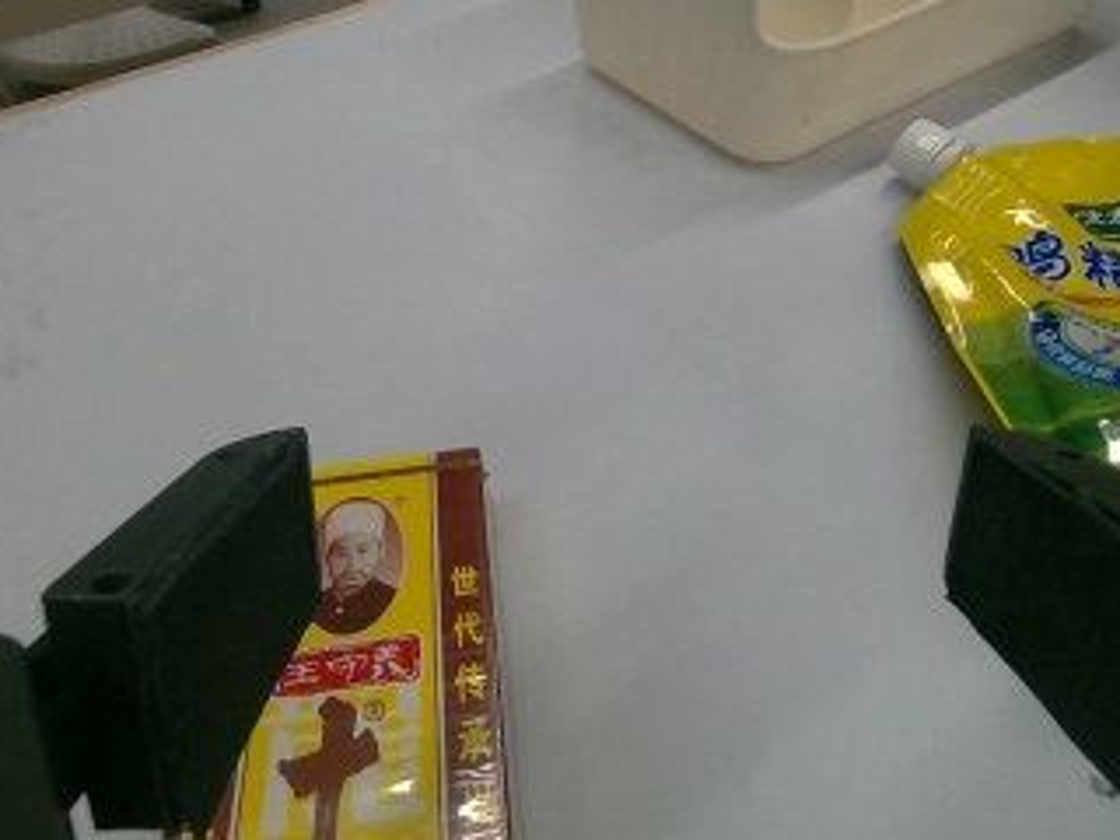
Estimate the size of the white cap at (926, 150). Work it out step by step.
True span: about 2.0 cm
Edges: (905, 130), (945, 169)
Apparent span = sqrt((945 - 905)^2 + (169 - 130)^2) = 56 px
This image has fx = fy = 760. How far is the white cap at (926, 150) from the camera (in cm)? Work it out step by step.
Depth = focal length * true span / apparent span = 760 * 2.0 / 56 = 27.1 cm
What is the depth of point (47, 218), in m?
0.292
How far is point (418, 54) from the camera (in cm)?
36.6
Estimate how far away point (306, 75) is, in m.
0.358
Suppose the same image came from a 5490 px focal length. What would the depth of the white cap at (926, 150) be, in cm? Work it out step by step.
Depth = focal length * true span / apparent span = 5490 * 2.0 / 56 = 196.1 cm
